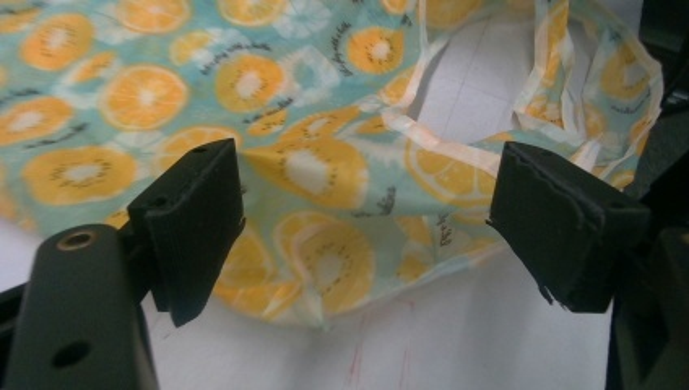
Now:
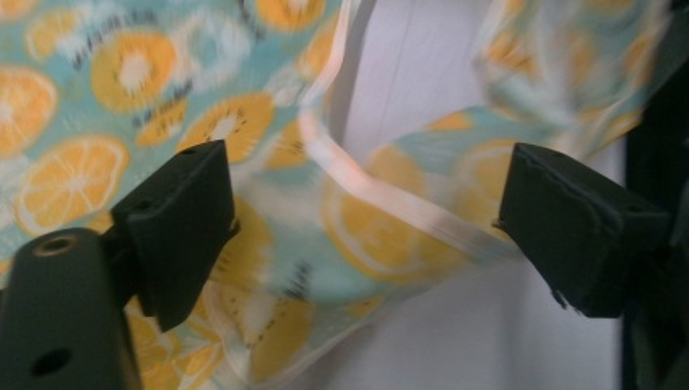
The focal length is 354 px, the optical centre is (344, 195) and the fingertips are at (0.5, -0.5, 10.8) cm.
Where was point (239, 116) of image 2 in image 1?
[331, 117]
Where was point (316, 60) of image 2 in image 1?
[393, 95]
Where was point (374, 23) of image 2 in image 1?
[437, 79]
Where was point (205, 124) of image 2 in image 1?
[302, 124]
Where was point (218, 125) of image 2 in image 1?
[313, 123]
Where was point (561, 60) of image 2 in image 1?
[582, 125]
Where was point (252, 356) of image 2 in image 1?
[322, 300]
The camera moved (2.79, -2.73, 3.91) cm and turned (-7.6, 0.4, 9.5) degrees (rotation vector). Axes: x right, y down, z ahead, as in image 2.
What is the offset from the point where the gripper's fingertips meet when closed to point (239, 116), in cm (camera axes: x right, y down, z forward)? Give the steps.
In image 1: (331, 117)
Lens distortion: small
Corrected for the turn = (331, 117) rotated by (7.6, -0.4, -9.5) degrees = (311, 70)
Disparity in x = 311 − 239 = 72 px
Pixels from centre = 311 − 344 = -33 px
Depth = (focal length × move right − pixels from centre × move ahead) / disparity = (354 × 2.79 − (-33) × 3.91) / 72 = (987.66 − (-129.03)) / 72 = 1116.69 / 72 = 15.5 cm
Right of the camera = (x − centre x) × depth / focal length = (239 − 344) × 15.5 / 354 = -4.6 cm
Down from the camera = (y − centre y) × depth / focal length = (116 − 195) × 15.5 / 354 = -3.5 cm
Offset = (right, down, depth) − fingertips = (-4.6, -3.5, 15.5) − (0.5, -0.5, 10.8) = (-5.1, -3.0, 4.7) cm
Is that point where the fingertips would close? no
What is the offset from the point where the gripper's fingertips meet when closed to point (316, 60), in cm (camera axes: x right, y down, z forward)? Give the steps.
In image 1: (393, 95)
Lens distortion: small
Corrected for the turn = (393, 95) rotated by (7.6, -0.4, -9.5) degrees = (371, 35)
Disparity in x = 371 − 316 = 55 px
Pixels from centre = 371 − 344 = 27 px
Depth = (focal length × move right − pixels from centre × move ahead) / disparity = (354 × 2.79 − 27 × 3.91) / 55 = (987.66 − 105.57) / 55 = 882.09 / 55 = 16.0 cm
Right of the camera = (x − centre x) × depth / focal length = (316 − 344) × 16.0 / 354 = -1.3 cm
Down from the camera = (y − centre y) × depth / focal length = (60 − 195) × 16.0 / 354 = -6.1 cm
Offset = (right, down, depth) − fingertips = (-1.3, -6.1, 16.0) − (0.5, -0.5, 10.8) = (-1.8, -5.6, 5.2) cm
Is that point where the fingertips would close? no
